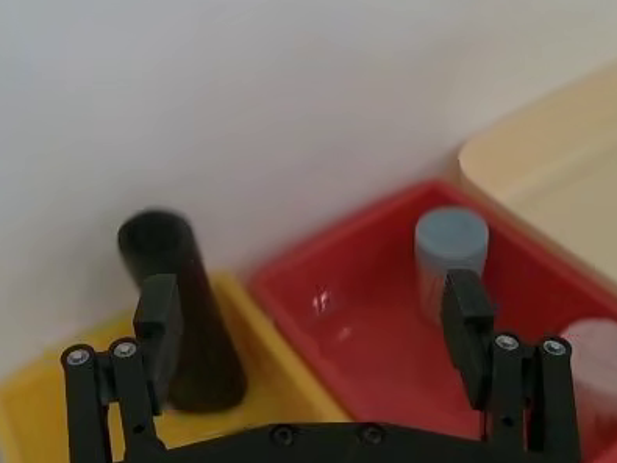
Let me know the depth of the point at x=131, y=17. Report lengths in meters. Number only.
0.316
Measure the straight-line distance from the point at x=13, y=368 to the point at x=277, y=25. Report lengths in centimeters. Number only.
27.6
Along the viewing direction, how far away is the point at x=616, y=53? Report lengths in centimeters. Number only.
59.4
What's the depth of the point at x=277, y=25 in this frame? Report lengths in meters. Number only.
0.370
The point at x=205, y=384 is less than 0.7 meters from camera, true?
Yes.
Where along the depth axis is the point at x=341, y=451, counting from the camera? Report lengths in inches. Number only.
4.5
